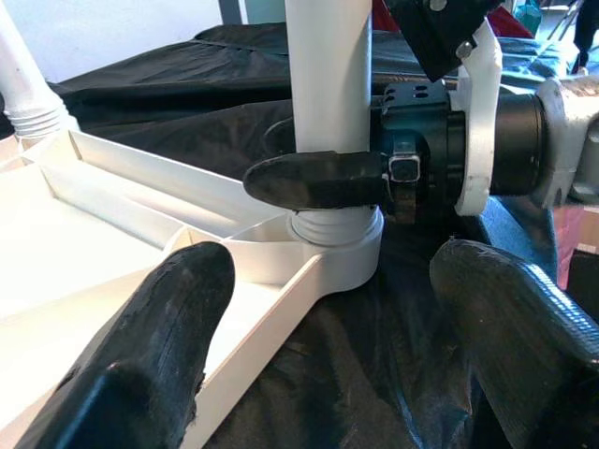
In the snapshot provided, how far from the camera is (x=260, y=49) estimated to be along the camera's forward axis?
57.2 centimetres

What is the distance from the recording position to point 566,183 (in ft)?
0.498

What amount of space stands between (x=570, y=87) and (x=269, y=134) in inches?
5.33

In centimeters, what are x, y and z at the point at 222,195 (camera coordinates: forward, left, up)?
(24.5, 5.2, 2.0)

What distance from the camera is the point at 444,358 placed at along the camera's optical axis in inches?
6.39

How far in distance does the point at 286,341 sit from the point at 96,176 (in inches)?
8.43

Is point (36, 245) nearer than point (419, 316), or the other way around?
point (419, 316)

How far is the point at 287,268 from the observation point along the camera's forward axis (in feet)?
0.637

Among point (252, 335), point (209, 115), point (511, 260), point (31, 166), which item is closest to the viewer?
point (511, 260)

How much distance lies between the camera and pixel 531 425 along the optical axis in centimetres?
6.5

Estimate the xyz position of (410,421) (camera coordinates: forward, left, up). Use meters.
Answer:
(0.144, -0.040, -0.072)

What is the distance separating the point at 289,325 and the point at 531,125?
0.425 feet

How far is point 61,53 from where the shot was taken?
54.8cm

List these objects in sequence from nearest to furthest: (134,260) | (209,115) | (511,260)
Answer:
(511,260) → (134,260) → (209,115)

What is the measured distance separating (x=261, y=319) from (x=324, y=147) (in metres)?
0.079

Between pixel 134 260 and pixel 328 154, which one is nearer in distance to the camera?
pixel 328 154

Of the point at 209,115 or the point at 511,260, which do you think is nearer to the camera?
the point at 511,260

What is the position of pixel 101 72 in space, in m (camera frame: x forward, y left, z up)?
(0.559, 0.297, 0.229)

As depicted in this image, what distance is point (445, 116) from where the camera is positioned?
152 mm

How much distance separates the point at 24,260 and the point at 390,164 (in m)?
0.217

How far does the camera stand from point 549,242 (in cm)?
19.2

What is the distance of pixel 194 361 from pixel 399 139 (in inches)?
4.67

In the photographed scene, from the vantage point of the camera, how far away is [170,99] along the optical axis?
1.270ft
